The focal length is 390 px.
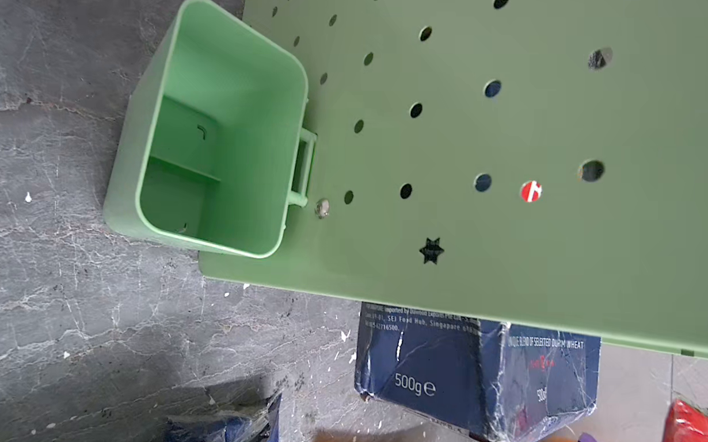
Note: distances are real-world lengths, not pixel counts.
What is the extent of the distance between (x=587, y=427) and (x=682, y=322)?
0.755 meters

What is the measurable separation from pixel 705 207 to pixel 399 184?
0.087 m

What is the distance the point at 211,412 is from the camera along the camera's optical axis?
254 millimetres

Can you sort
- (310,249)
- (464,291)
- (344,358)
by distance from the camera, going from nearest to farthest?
(464,291) < (310,249) < (344,358)

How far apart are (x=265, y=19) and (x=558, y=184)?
0.715 ft

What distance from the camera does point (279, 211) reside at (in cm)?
17.9

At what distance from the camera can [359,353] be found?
0.559ft

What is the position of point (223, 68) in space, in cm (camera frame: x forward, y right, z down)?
(19.7, -6.5, -7.0)

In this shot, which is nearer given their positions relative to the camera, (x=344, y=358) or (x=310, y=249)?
(x=310, y=249)

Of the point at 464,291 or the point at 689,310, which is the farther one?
the point at 464,291

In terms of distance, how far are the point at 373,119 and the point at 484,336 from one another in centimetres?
9.2

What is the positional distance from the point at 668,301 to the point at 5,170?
0.871ft

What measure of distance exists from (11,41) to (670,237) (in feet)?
0.908

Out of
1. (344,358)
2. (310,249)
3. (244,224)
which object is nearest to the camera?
(310,249)

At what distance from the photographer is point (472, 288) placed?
120mm

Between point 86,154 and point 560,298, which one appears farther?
point 86,154

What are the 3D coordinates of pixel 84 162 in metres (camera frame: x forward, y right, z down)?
(0.212, -0.149, -0.029)

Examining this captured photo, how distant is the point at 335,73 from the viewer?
0.192 metres

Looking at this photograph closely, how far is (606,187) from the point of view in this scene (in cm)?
10.2

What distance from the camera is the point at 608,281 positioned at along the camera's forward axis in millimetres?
96

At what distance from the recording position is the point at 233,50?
18.3 cm

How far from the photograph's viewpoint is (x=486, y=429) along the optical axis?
0.132 meters

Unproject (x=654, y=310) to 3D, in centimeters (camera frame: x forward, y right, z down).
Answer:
(8.9, 6.8, 1.9)
